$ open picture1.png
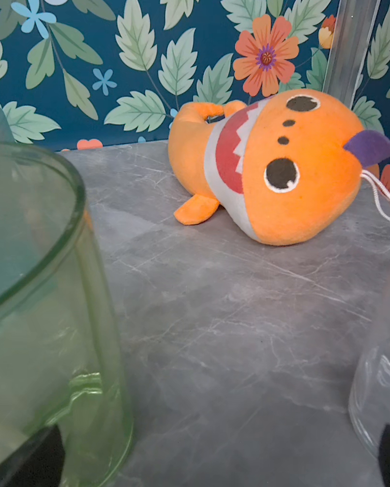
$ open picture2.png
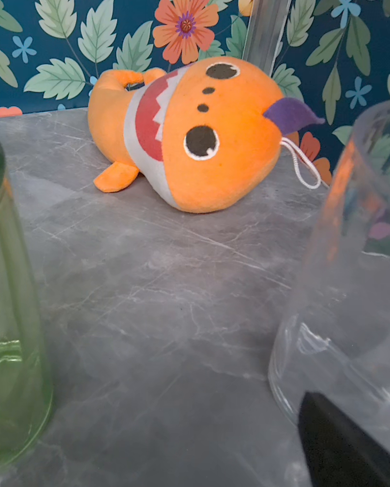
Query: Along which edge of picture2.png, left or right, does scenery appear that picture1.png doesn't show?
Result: right
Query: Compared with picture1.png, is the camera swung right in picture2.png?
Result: yes
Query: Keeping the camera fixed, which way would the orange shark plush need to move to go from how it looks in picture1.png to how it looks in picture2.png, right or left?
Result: left
